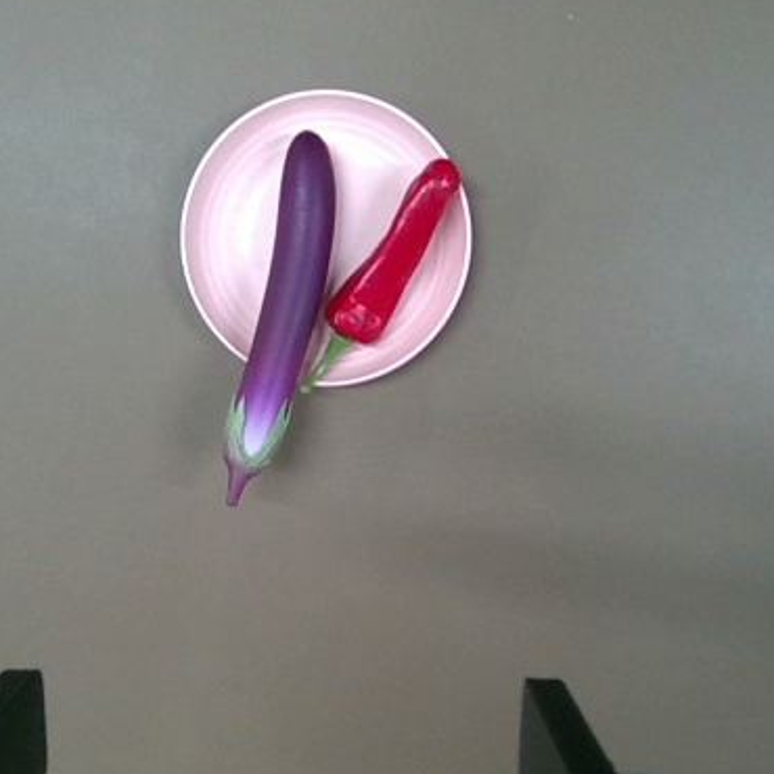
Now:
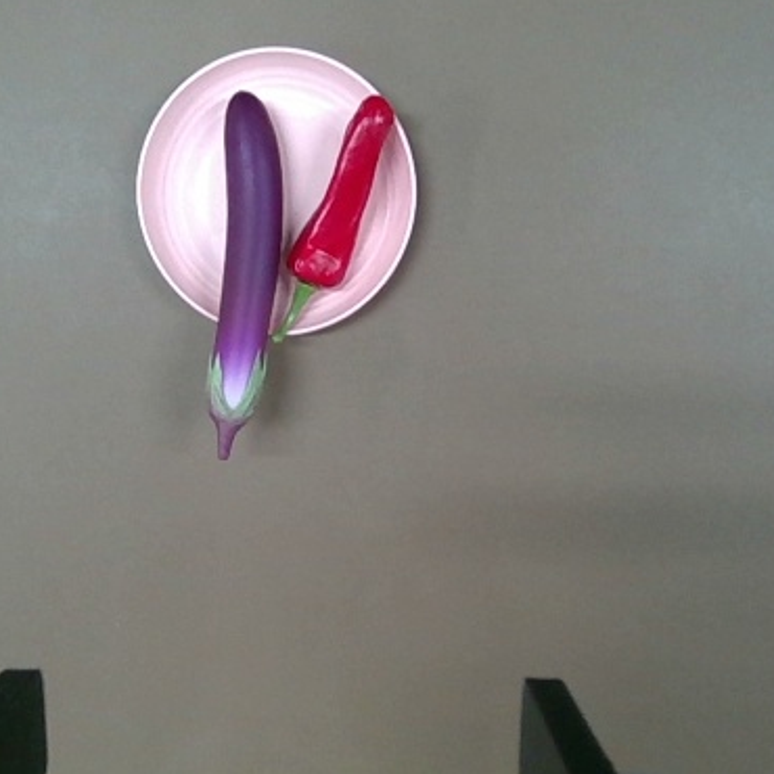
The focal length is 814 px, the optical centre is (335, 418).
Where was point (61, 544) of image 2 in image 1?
[42, 563]
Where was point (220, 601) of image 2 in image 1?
[200, 645]
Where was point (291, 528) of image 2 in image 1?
[285, 580]
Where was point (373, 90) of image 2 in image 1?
[442, 152]
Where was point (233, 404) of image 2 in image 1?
[251, 452]
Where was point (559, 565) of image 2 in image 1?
[552, 657]
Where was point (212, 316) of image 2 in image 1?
[240, 355]
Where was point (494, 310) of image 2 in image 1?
[528, 391]
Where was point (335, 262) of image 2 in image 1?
[375, 319]
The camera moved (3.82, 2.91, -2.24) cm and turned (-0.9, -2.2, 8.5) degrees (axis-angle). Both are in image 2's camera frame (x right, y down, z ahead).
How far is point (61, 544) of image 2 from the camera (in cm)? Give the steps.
In image 1: (42, 563)
Lens distortion: small
With the camera's turn undone = (42, 563) rotated by (0.9, 2.2, -8.5) degrees = (101, 587)
Disparity in y = 587 - 544 = 43 px
Pixels from centre = 587 - 418 = 169 px
Depth = (focal length * move down - pixels from centre * move ahead) / disparity = (814 * 2.91 - 169 * (-2.24)) / 43 = (2368.74 - (-378.56)) / 43 = 2747.3 / 43 = 63.9 cm
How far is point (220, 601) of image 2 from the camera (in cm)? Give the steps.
In image 1: (200, 645)
Lens distortion: small
With the camera's turn undone = (200, 645) rotated by (0.9, 2.2, -8.5) degrees = (266, 645)
Disparity in x = 266 - 220 = 46 px
Pixels from centre = 266 - 335 = -69 px
Depth = (focal length * move right - pixels from centre * move ahead) / disparity = (814 * 3.82 - (-69) * (-2.24)) / 46 = (3109.48 - 154.56) / 46 = 2954.92 / 46 = 64.2 cm
